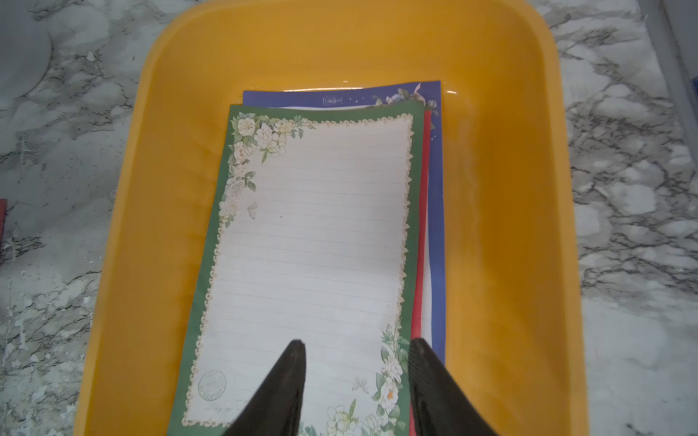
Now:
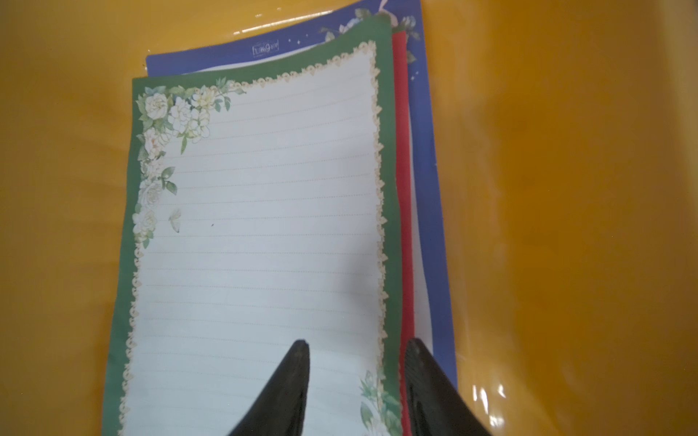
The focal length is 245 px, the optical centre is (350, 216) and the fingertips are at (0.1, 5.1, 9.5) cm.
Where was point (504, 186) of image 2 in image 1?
[483, 213]
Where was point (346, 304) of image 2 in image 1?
[376, 279]
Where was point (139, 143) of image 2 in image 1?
[229, 151]
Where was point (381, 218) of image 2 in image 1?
[406, 224]
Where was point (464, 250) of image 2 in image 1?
[456, 250]
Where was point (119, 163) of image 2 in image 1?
[213, 163]
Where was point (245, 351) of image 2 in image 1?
[297, 308]
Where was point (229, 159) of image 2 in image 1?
[298, 172]
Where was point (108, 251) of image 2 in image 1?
[198, 226]
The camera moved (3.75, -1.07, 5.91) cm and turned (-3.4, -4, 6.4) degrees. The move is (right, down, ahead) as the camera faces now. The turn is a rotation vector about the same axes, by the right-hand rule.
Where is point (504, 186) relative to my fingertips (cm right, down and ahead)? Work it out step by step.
Same point in image 1: (483, 213)
Lens distortion: small
With the camera's turn undone = (483, 213) rotated by (3.4, 4, -6.4) degrees = (505, 182)
Shift in y = 182 − 186 = -4 px, too small to triangulate
Estimated depth ≈ 10.8 cm
Right of the camera = (x − centre x) × depth / focal length = (504 − 350) × 10.8 / 245 = 6.8 cm
Down from the camera = (y − centre y) × depth / focal length = (186 − 216) × 10.8 / 245 = -1.3 cm
From the fingertips = (right, down, depth) − fingertips = (6.8, -1.3, 10.8) − (0.1, 5.1, 9.5) = (6.7, -6.4, 1.3) cm
Would the fingertips close on that exact spot? no
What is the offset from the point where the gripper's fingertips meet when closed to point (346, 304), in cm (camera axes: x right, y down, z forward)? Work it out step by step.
Same point in image 1: (376, 279)
Lens distortion: small
With the camera's turn undone = (376, 279) rotated by (3.4, 4, -6.4) degrees = (399, 260)
Shift in x = 399 − 346 = 53 px
Pixels from centre = 399 − 350 = 49 px
Depth = (focal length × move right − pixels from centre × move ahead) / shift = (245 × 3.75 − 49 × 5.91) / 53 = (918.75 − 289.59) / 53 = 629.16 / 53 = 11.9 cm
Right of the camera ≈ -0.2 cm
Down from the camera ≈ 4.0 cm
From the fingertips = (right, down, depth) − fingertips = (-0.2, 4.0, 11.9) − (0.1, 5.1, 9.5) = (-0.3, -1.1, 2.4) cm
Would the fingertips close on that exact spot? no
